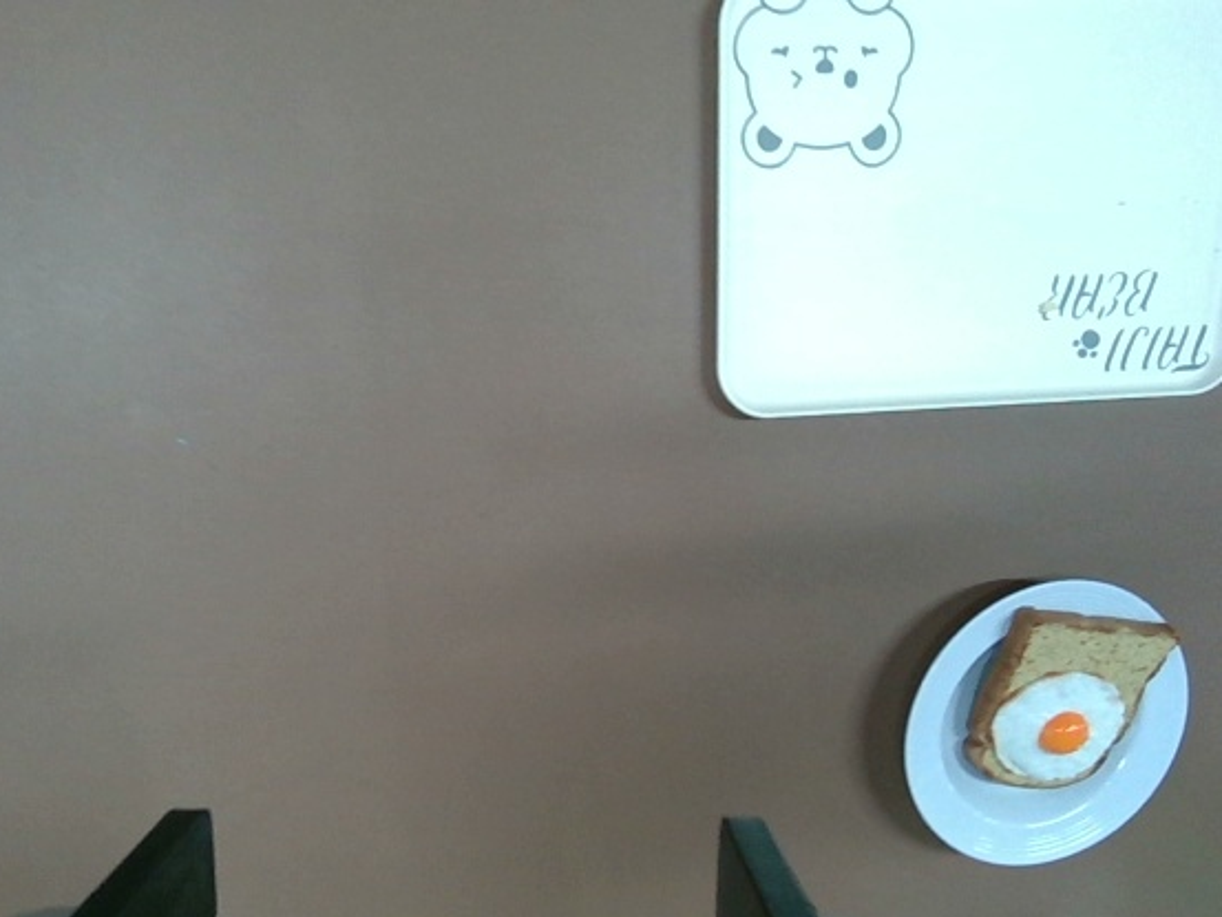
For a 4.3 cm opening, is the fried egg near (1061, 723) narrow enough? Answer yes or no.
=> no
